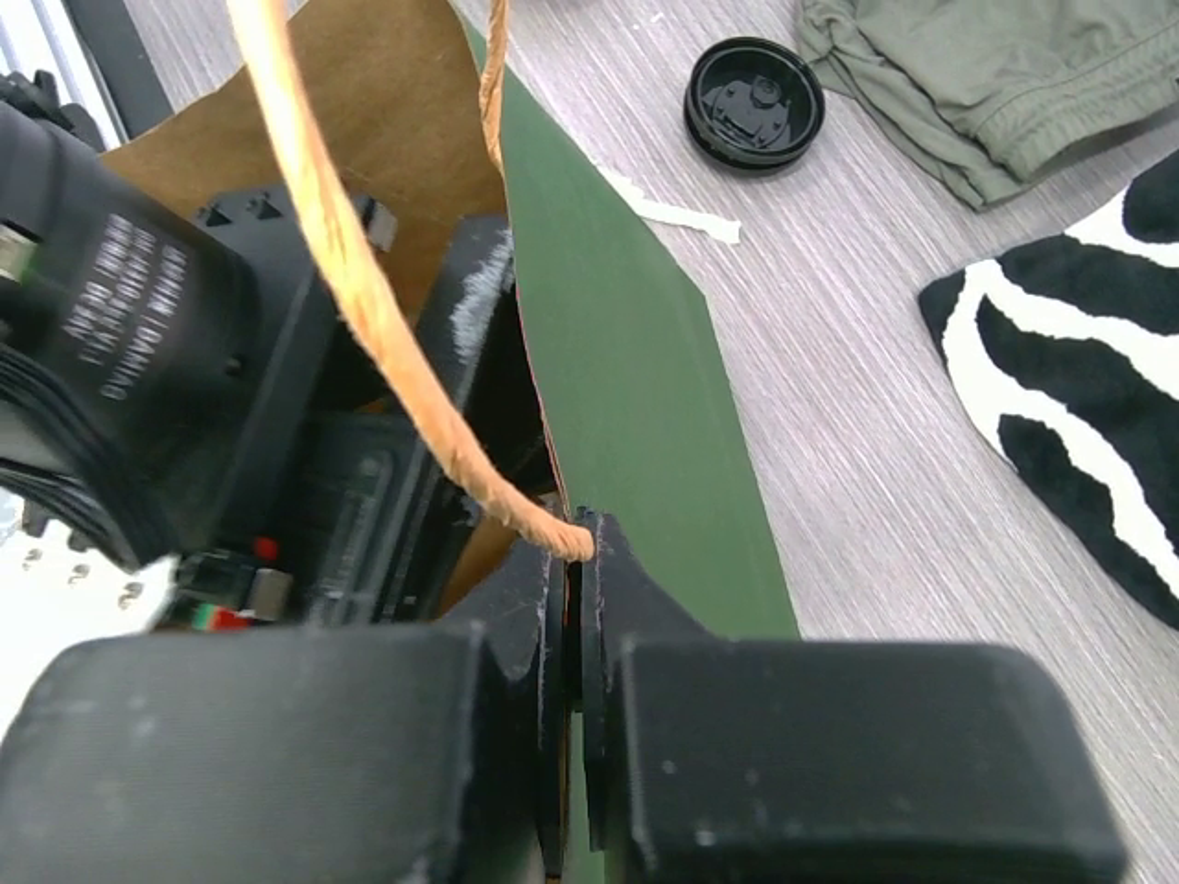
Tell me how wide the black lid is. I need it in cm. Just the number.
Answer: 8.7
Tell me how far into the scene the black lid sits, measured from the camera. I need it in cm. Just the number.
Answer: 47.7
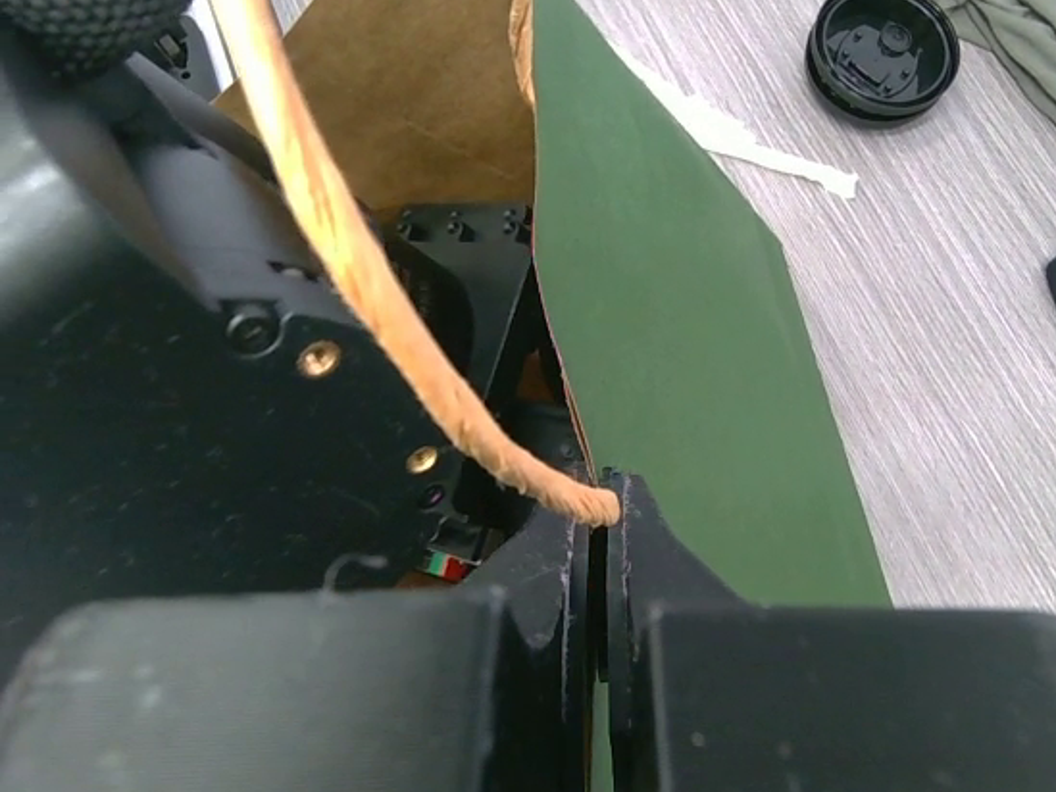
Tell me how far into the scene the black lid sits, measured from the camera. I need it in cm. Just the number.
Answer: 46.4
